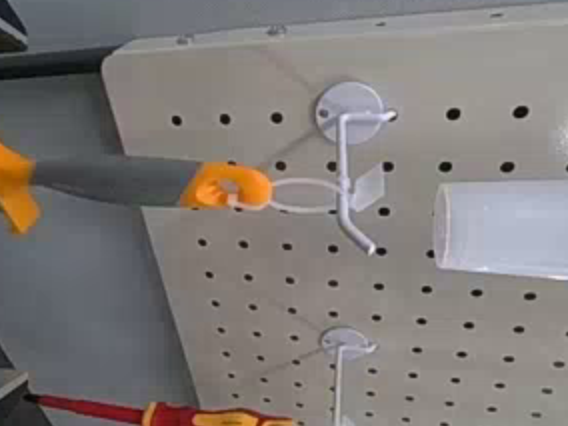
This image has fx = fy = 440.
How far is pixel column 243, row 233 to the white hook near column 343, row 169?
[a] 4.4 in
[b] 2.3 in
[a]
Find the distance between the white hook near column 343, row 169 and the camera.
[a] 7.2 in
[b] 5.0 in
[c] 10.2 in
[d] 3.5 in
[a]
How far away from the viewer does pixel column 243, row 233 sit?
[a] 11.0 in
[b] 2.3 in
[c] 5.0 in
[a]
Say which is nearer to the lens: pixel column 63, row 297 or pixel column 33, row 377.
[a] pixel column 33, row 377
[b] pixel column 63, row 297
[b]
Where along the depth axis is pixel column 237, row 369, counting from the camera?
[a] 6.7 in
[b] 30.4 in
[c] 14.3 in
[c]
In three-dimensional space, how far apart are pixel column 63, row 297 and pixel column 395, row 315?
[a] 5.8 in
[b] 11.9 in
[b]
